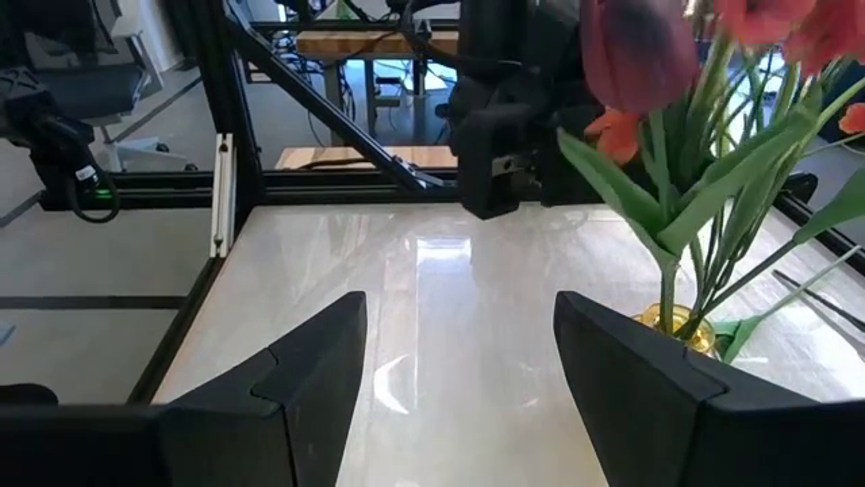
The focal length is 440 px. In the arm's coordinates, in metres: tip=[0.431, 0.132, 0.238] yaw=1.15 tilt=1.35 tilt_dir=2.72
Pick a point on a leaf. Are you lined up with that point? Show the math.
Leaf: pixel (727, 175)
Spot straight below the gripper: below the picture
Gap right in the picture ≈ 0.108 m
Gap up in the picture ≈ 0.079 m
Picture right, in the arm's axes = (cos(yaw), sin(yaw)) = (cos(1.15), sin(1.15)) = (0.408, 0.913)
Picture up, in the arm's axes = (-sin(yaw), cos(yaw)) = (-0.913, 0.408)
Move = gap right × picture right + gap up × picture up = 0.108 × (0.408, 0.913) + 0.079 × (-0.913, 0.408) = (-0.028, 0.131) m
New position = tip + move = (0.431, 0.132) + (-0.028, 0.131) = (0.403, 0.263) m
Distance to move = √((-0.028)² + 0.131²) = 0.134 m
Lined up (within 0.02 m)? 0.134 ≥ 0.02, so no
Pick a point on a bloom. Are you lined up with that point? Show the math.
Bloom: pixel (635, 31)
Spot straight below the gripper: below the picture
Gap right in the picture ≈ 0.052 m
Gap up in the picture ≈ 0.064 m
Picture right, in the arm's axes = (cos(yaw), sin(yaw)) = (cos(1.15), sin(1.15)) = (0.408, 0.913)
Picture up, in the arm's axes = (-sin(yaw), cos(yaw)) = (-0.913, 0.408)
Move = gap right × picture right + gap up × picture up = 0.052 × (0.408, 0.913) + 0.064 × (-0.913, 0.408) = (-0.037, 0.074) m
New position = tip + move = (0.431, 0.132) + (-0.037, 0.074) = (0.394, 0.206) m
Distance to move = √((-0.037)² + 0.074²) = 0.083 m
Lined up (within 0.02 m)? 0.083 ≥ 0.02, so no
